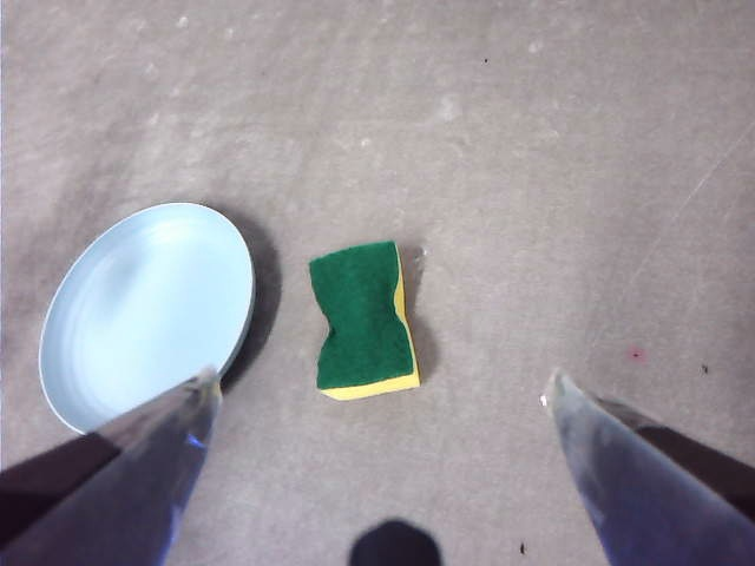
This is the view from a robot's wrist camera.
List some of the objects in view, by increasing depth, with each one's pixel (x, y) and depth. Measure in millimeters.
1. green yellow sponge: [368, 349]; 345 mm
2. light blue plate: [164, 295]; 455 mm

